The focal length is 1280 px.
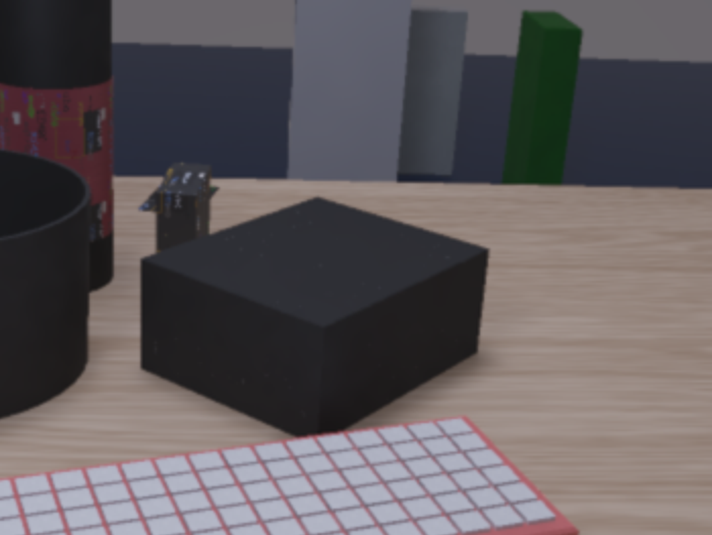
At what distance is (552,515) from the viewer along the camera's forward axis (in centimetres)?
67.1

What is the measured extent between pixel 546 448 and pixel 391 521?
0.506 ft

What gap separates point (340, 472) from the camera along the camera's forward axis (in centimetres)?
70.1

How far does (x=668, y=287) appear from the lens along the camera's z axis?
103.3 cm

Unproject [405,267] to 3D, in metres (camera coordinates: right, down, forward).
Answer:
(0.032, 0.000, 0.820)

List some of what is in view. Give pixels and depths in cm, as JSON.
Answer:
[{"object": "box", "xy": [184, 204], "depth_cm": 96.7}]

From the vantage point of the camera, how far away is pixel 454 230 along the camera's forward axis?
1126 mm

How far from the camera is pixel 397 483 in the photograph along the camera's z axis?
27.16 inches

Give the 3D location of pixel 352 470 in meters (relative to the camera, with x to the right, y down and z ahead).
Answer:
(-0.002, 0.112, 0.699)

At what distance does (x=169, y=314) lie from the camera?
0.801m

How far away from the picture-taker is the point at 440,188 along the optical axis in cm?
123.7

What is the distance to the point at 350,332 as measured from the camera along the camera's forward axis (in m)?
0.750

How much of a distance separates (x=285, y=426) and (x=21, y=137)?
294 millimetres
